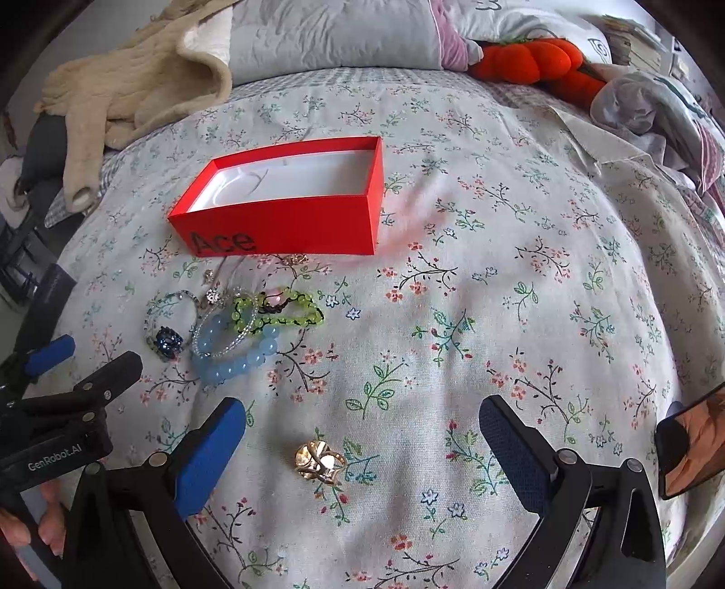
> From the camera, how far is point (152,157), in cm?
40.2 cm
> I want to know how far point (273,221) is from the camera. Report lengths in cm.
18.7 cm
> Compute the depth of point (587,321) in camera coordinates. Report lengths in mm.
168 mm
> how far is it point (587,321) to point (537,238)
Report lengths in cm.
8.8 cm
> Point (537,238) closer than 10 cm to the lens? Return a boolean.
false
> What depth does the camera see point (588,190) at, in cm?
24.0 cm
